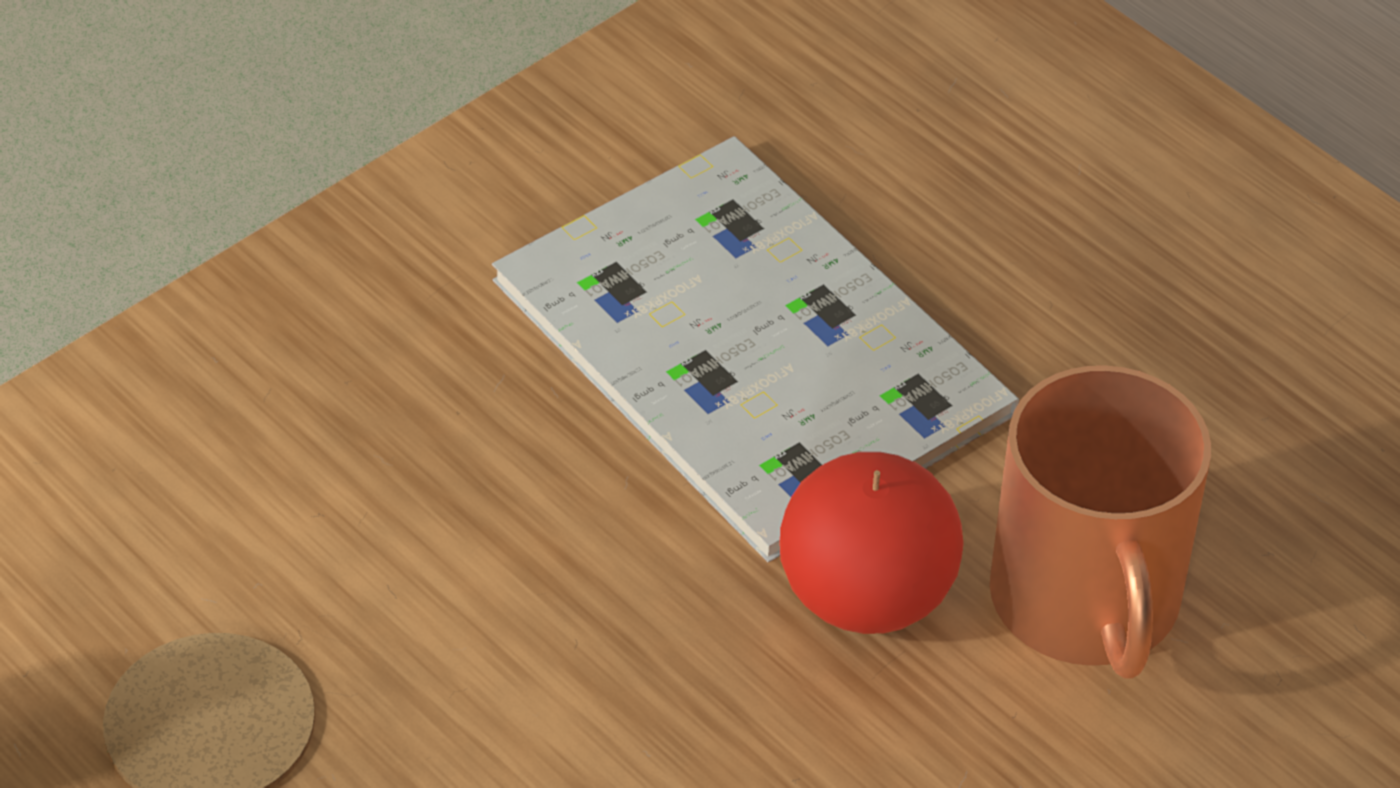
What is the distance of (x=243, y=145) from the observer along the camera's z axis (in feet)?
9.657

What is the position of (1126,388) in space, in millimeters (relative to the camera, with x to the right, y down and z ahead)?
(181, -2, 1415)

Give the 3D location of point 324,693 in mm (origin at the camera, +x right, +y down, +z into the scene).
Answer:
(-160, 127, 1414)

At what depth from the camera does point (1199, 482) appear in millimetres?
1369

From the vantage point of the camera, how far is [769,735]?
1404 mm

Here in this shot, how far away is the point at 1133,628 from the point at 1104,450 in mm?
114

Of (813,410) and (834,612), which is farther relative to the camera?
(813,410)

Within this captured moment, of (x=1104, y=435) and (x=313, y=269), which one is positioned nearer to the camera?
(x=1104, y=435)

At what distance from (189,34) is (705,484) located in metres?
1.663

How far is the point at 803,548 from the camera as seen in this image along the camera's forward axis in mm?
1402

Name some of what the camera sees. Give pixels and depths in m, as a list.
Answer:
- book [748,336]: 1.537 m
- mug [1086,557]: 1.376 m

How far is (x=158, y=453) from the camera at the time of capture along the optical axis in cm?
150.1

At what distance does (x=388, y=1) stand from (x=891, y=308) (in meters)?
1.599

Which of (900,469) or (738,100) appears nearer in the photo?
(900,469)

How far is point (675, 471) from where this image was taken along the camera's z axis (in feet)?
4.916

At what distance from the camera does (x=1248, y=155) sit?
5.373 feet

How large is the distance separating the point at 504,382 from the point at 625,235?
3.95 inches

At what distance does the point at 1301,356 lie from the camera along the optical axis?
1.550 m
